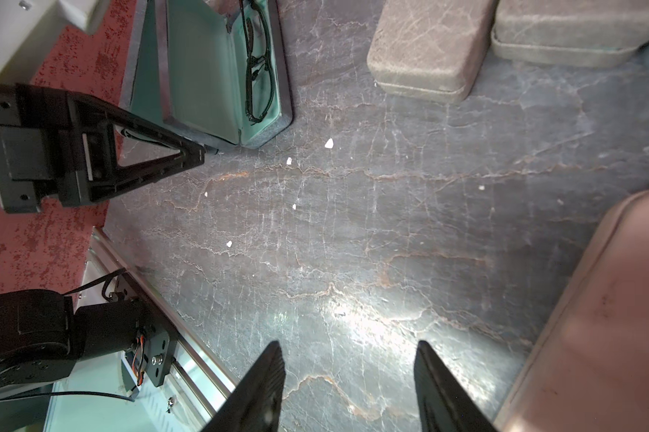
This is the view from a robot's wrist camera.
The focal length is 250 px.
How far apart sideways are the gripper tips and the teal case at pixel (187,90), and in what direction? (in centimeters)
left: 15.1 cm
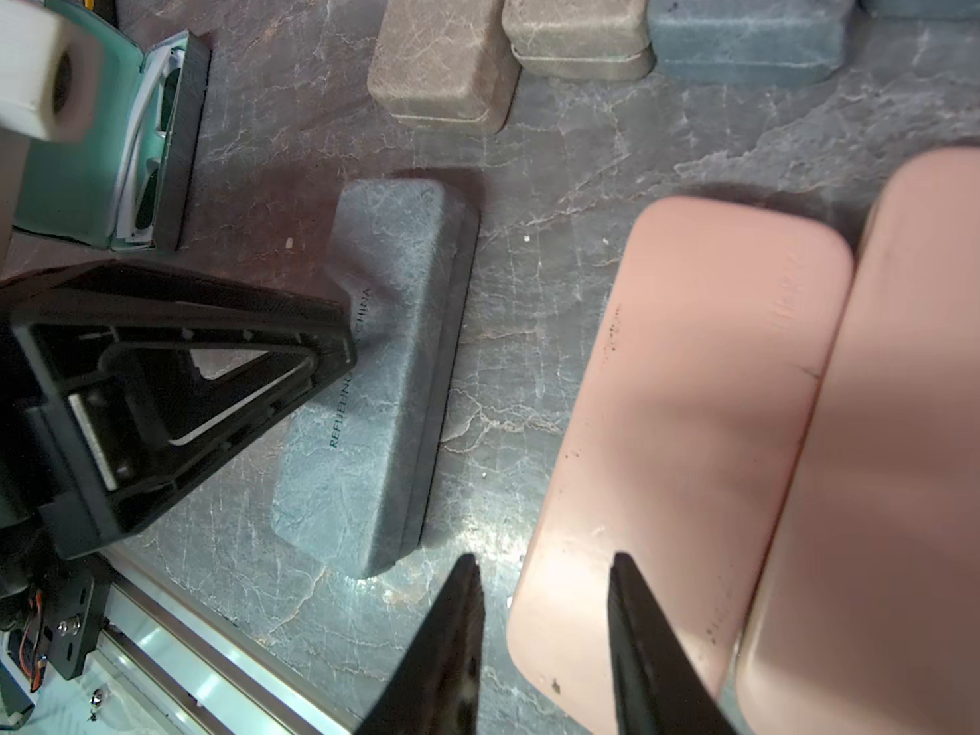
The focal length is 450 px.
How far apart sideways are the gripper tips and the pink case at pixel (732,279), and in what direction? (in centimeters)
right: 5.9 cm
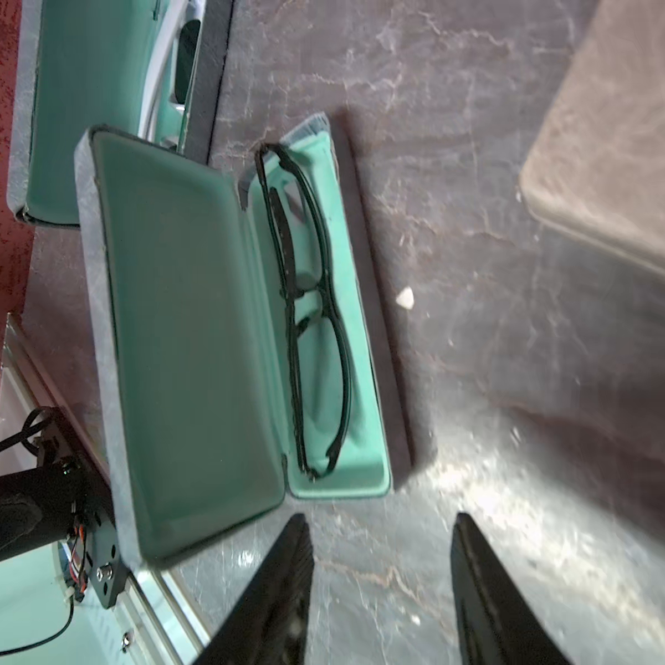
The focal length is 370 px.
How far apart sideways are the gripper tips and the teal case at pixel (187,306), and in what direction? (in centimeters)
left: 8.6 cm
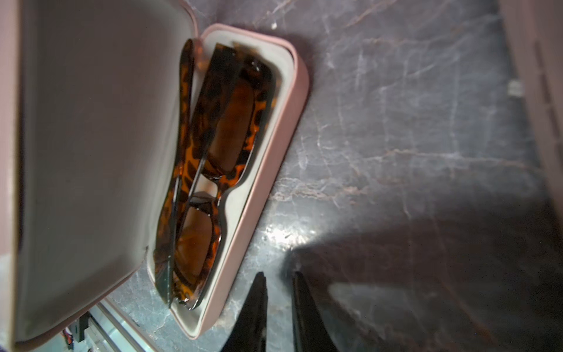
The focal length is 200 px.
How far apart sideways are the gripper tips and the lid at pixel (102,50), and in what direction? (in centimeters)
left: 7.4 cm
